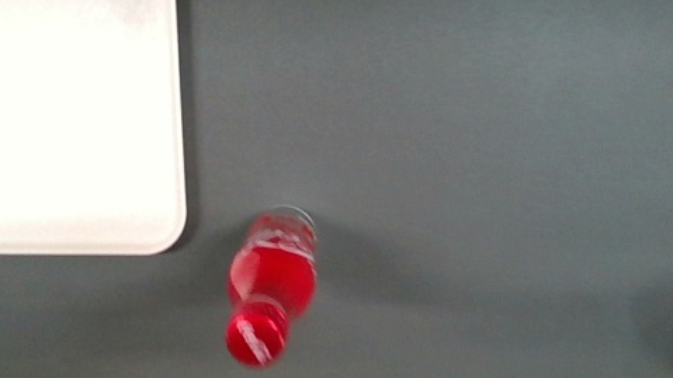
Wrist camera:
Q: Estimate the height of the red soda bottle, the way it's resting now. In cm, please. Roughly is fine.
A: 19 cm
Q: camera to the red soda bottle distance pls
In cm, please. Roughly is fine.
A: 28 cm
